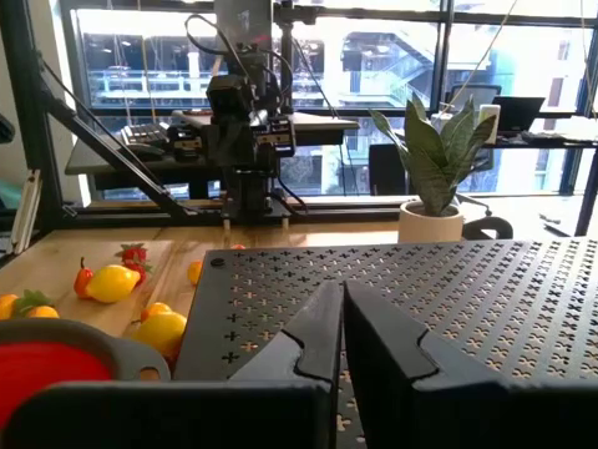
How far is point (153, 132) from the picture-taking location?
124.3 cm

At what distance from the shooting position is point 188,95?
343.8 centimetres

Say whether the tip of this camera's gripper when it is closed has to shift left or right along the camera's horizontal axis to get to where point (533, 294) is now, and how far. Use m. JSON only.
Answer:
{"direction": "right", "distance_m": 0.115}

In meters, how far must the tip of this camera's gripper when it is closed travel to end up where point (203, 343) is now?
0.089

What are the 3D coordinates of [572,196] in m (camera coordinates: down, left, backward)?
(-0.279, -2.725, -3.905)

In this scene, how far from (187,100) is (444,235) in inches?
129.17

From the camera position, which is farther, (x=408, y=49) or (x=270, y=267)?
(x=408, y=49)

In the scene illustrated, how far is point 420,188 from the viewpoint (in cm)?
57.6

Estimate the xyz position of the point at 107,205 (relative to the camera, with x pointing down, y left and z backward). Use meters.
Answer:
(-0.039, 0.382, -0.809)

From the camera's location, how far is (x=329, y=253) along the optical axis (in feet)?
0.877

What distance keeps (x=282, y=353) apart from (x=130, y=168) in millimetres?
708

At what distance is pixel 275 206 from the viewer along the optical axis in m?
0.767

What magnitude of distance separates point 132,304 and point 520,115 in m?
2.811

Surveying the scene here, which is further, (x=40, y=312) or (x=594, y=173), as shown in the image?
(x=594, y=173)

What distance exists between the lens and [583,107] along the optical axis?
3.858m

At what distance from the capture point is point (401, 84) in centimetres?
369.6

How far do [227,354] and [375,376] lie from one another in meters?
0.105

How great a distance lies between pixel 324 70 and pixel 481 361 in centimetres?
373.7

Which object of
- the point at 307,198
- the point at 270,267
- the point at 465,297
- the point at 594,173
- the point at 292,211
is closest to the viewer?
the point at 465,297

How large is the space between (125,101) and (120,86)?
4.93 inches

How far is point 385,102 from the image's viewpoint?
3.725 meters

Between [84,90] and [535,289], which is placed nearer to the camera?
[535,289]

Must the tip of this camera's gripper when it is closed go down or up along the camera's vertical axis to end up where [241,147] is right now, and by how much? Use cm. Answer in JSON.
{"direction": "up", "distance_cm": 12.5}

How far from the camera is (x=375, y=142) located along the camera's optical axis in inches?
145.70

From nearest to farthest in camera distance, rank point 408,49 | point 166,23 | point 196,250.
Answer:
point 196,250, point 166,23, point 408,49

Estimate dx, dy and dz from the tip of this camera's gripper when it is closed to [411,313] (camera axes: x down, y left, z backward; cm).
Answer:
(2.5, -4.2, -8.5)

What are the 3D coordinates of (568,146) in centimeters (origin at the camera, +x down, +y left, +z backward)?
(-48.9, -169.5, -246.2)
